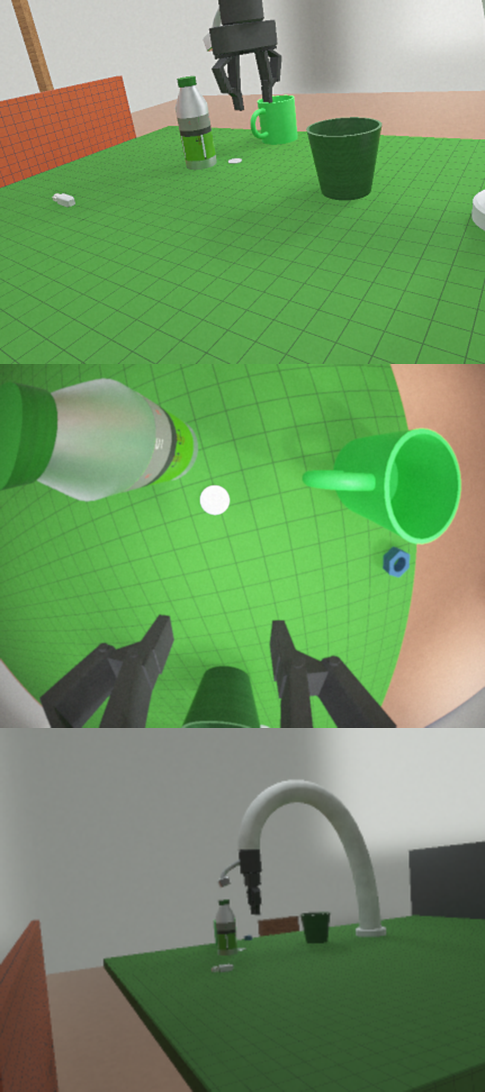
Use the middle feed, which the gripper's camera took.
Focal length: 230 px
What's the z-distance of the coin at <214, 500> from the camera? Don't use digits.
eighteen centimetres

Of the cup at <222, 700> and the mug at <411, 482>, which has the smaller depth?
the mug

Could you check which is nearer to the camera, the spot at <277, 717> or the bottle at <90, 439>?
the bottle at <90, 439>

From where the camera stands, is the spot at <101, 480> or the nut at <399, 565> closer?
the spot at <101, 480>

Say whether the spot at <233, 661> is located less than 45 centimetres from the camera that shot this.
yes

